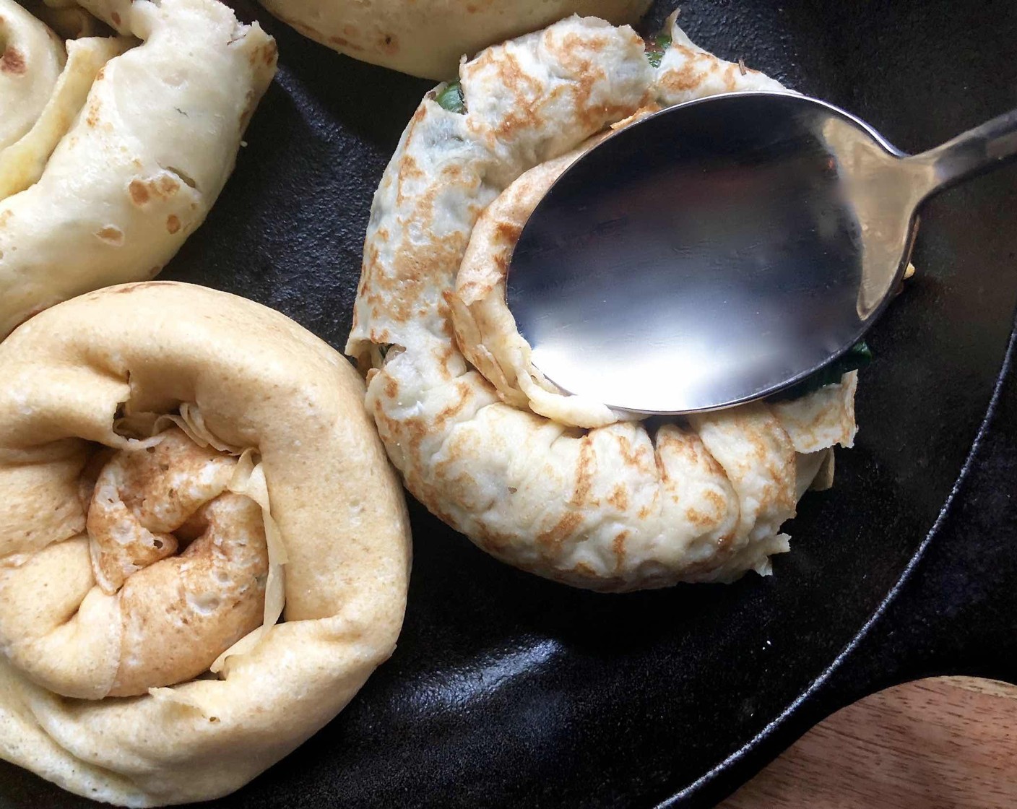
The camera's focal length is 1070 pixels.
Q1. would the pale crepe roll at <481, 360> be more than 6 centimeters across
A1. yep

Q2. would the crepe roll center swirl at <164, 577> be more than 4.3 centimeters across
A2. nope

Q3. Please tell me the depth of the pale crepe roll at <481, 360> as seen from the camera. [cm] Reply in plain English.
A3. In this image, the depth of the pale crepe roll at <481, 360> is roughly 18.8 centimeters.

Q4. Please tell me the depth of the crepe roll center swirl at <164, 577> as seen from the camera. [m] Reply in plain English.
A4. The crepe roll center swirl at <164, 577> sits 0.188 meters from the camera.

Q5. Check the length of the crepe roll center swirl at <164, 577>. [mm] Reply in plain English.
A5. Physically, the crepe roll center swirl at <164, 577> is about 44 millimeters in length.

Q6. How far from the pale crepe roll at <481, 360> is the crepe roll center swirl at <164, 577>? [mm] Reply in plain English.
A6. The vector from the crepe roll center swirl at <164, 577> to the pale crepe roll at <481, 360> has a length of 68 millimeters.

